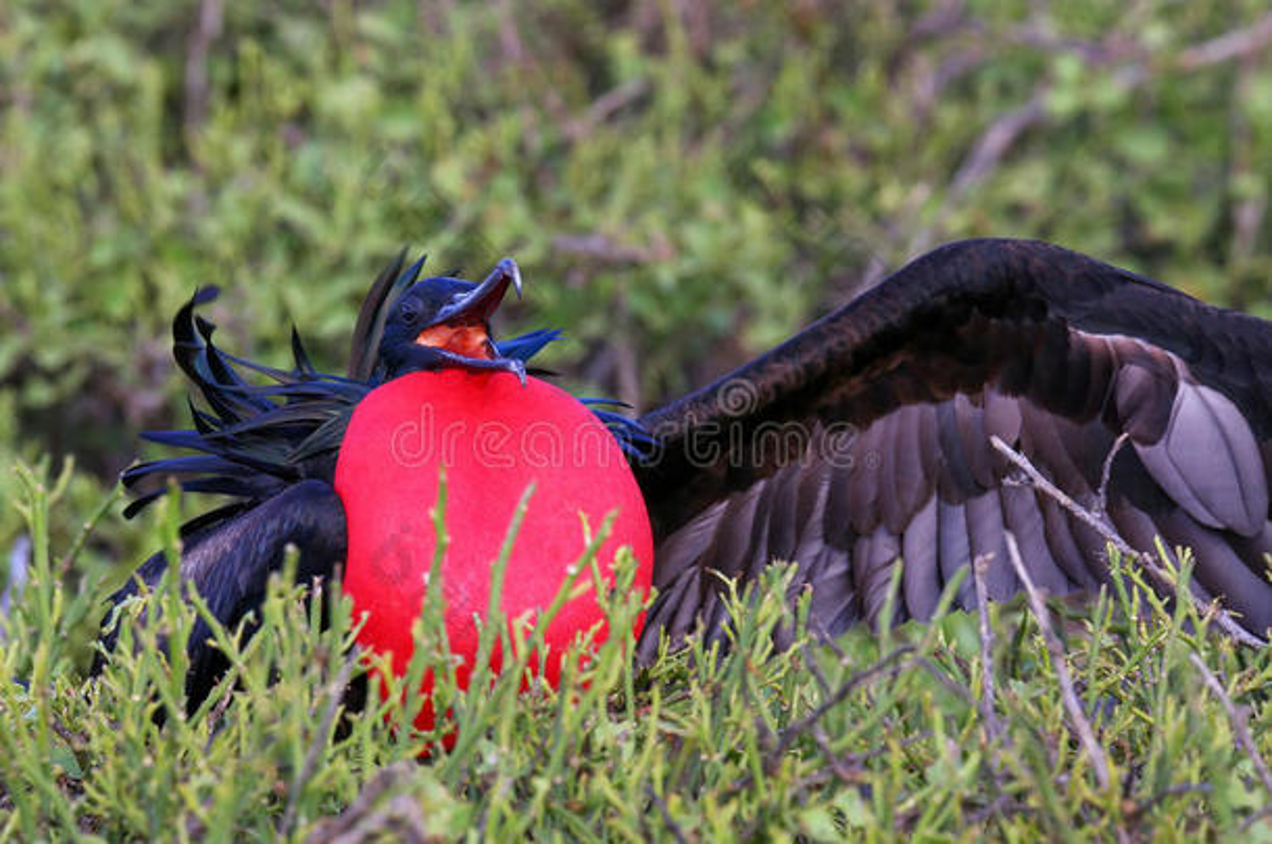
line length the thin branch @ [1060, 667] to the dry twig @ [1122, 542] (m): 0.18
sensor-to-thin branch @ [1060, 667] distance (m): 1.20
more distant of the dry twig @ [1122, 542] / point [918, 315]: point [918, 315]
